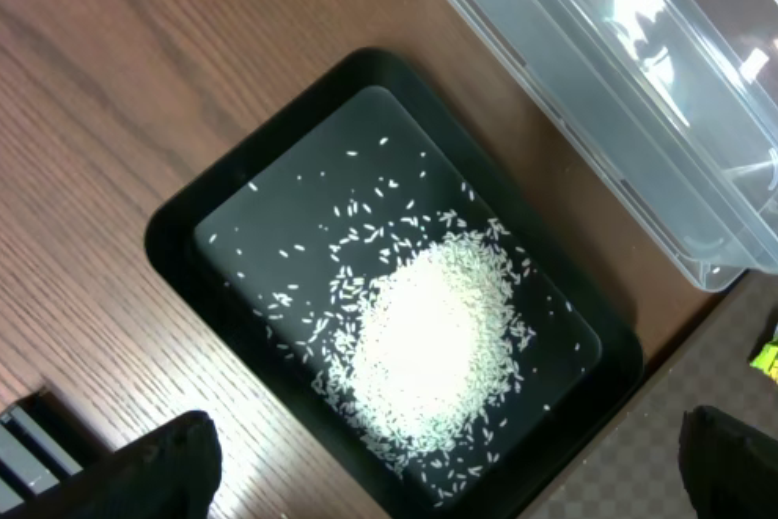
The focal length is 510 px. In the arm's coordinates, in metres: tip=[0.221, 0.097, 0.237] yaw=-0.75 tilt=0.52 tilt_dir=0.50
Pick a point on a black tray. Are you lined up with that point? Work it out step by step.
Black tray: at (258, 202)
Spot straight below the gripper: (376, 318)
Gap right in the image ~ -0.077 m
Gap up in the image ~ 0.073 m
Image right, in the arm's axes = (cos(yaw), sin(yaw)) = (cos(-0.75), sin(-0.75)) = (0.732, -0.682)
Image up, in the arm's axes = (-sin(yaw), cos(yaw)) = (0.682, 0.732)
Move = gap right * image right + gap up * image up = -0.077 * (0.732, -0.682) + 0.073 * (0.682, 0.732) = (-0.007, 0.106) m
Goal = tip + move = (0.221, 0.097) + (-0.007, 0.106) = (0.214, 0.203) m
Distance to move = sqrt((-0.007)**2 + 0.106**2) = 0.106 m
Lined up (within 0.02 m)? 0.106 >= 0.02, so no
